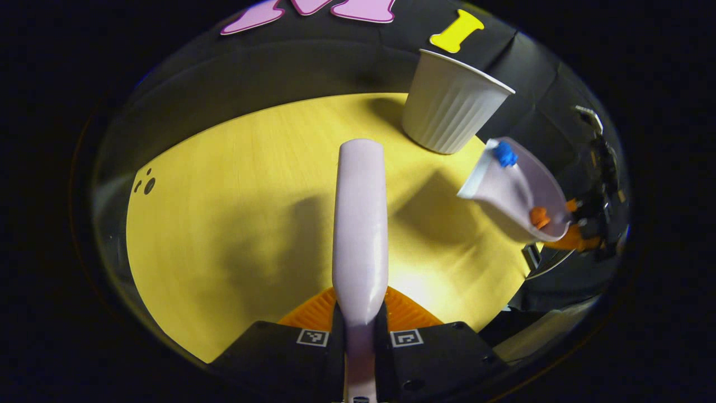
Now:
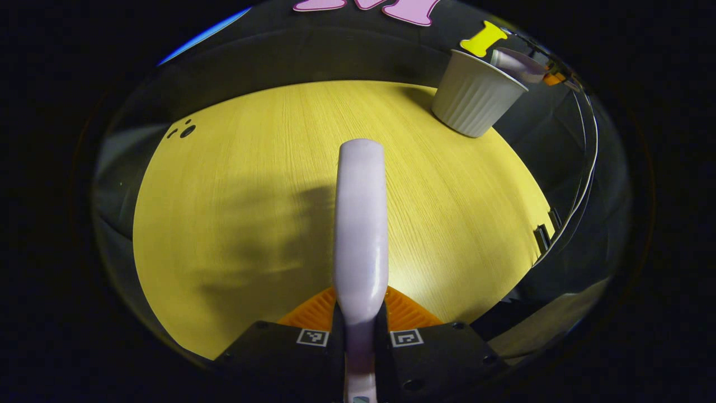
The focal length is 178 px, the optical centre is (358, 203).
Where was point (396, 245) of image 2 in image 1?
hidden
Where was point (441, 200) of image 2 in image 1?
[416, 248]
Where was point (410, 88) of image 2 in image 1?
[376, 99]
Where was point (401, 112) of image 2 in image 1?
[364, 135]
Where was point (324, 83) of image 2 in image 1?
[276, 108]
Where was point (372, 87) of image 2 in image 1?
[330, 104]
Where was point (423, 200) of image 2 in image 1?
[394, 254]
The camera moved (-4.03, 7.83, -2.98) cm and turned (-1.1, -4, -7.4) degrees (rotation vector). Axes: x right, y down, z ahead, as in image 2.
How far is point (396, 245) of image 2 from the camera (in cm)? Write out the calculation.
In image 1: hidden, so can't triangulate
Depth ≈ 20.4 cm
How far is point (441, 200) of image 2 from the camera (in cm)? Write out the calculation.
In image 1: (416, 248)
Lens distortion: too large to triangulate
Depth ≈ 24.3 cm
